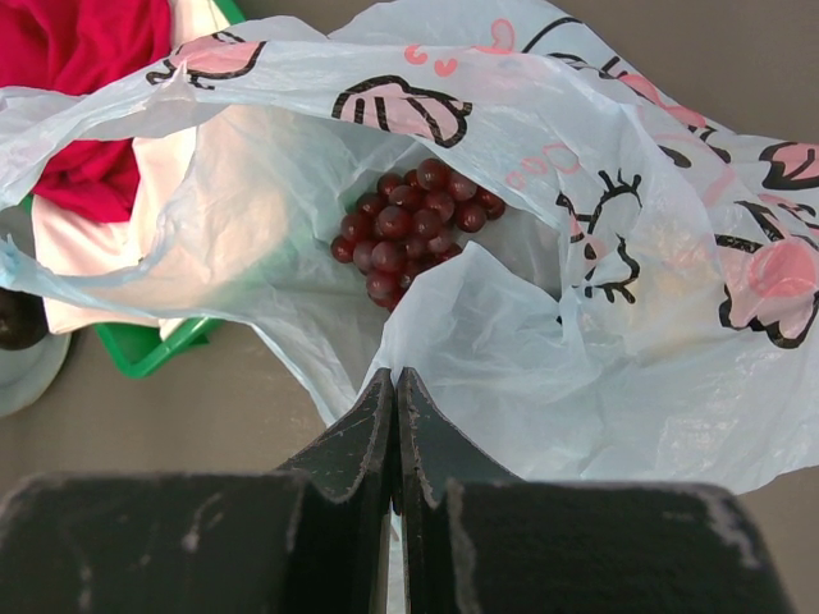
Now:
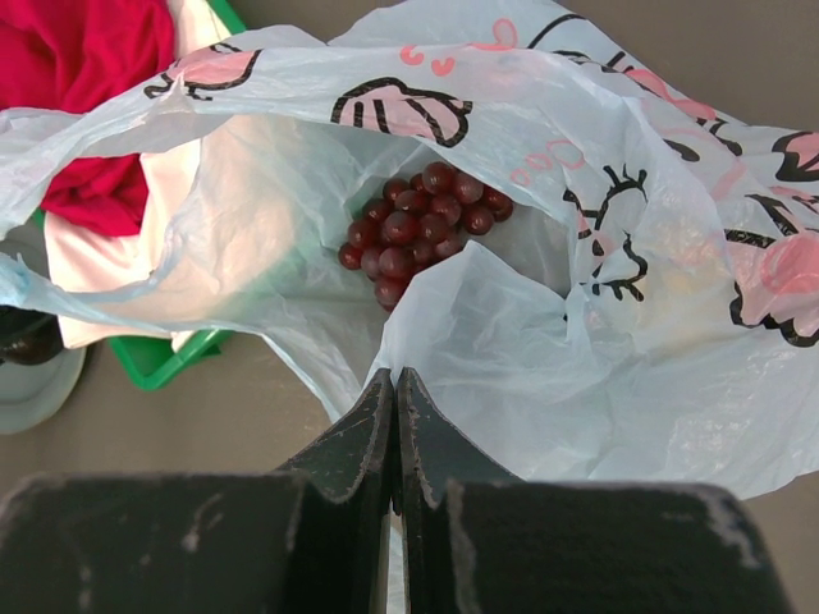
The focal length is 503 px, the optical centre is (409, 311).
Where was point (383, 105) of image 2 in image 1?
[384, 103]
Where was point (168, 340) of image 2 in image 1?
[155, 328]
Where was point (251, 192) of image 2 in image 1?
[246, 181]
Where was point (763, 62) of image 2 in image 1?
[752, 72]
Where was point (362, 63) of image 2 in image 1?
[365, 54]
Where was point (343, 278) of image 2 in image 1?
[335, 270]
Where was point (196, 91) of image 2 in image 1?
[198, 79]
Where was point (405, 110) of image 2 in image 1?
[405, 109]
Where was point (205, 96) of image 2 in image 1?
[207, 85]
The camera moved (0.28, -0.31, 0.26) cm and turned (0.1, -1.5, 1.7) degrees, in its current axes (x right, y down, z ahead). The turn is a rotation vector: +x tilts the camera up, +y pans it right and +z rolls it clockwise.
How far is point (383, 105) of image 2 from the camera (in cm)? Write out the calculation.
In image 1: (384, 103)
Lens distortion: small
Without the rotation = (384, 103) rotated by (-0.1, 1.5, -1.7) degrees = (391, 105)
Disparity in x = 391 − 383 = 8 px, too small to triangulate
Estimated depth ≈ 16.6 cm
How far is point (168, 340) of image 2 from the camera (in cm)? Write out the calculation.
In image 1: (155, 328)
Lens distortion: small
Without the rotation = (155, 328) rotated by (-0.1, 1.5, -1.7) degrees = (172, 336)
Disparity in x = 172 − 168 = 4 px, too small to triangulate
Estimated depth ≈ 43.6 cm
